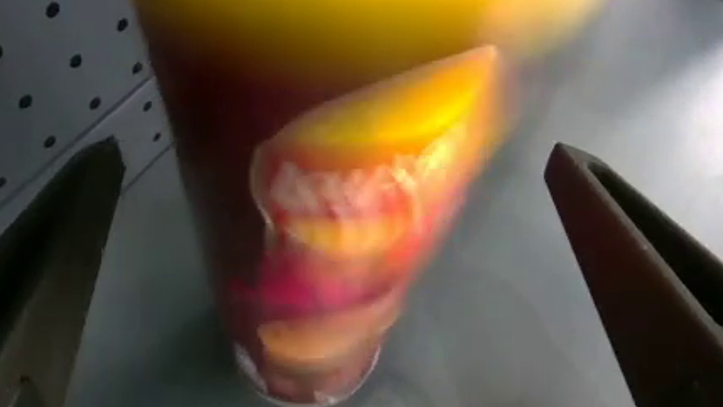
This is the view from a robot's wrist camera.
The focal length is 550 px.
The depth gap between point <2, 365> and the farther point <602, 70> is 0.271 metres.
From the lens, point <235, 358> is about 0.232 metres away.
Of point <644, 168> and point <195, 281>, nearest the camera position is point <195, 281>.
